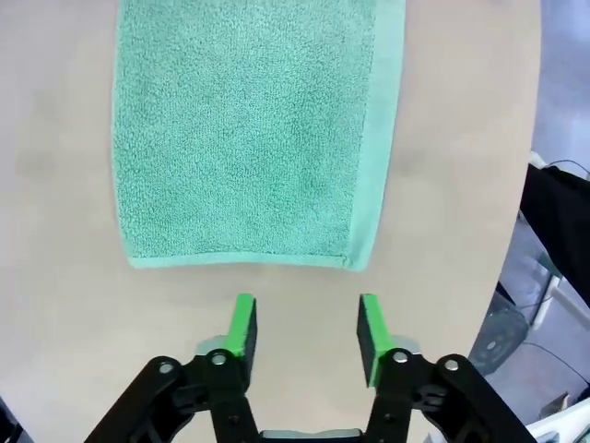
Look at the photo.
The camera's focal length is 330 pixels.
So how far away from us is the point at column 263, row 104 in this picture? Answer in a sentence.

From where the picture was taken, the point at column 263, row 104 is about 18.2 cm away.

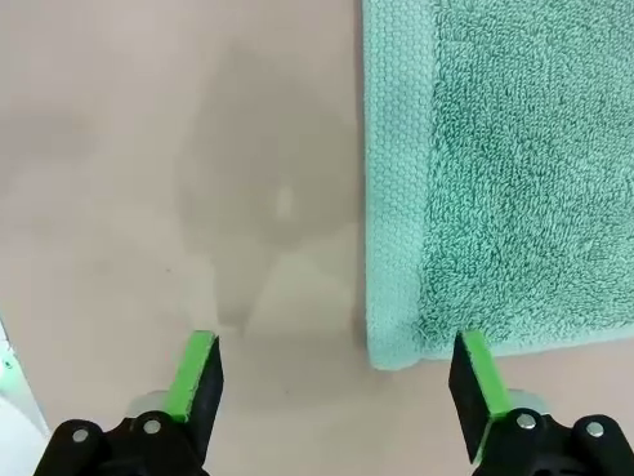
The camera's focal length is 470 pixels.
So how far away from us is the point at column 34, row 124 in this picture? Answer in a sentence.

From where the picture was taken, the point at column 34, row 124 is about 13.0 cm away.

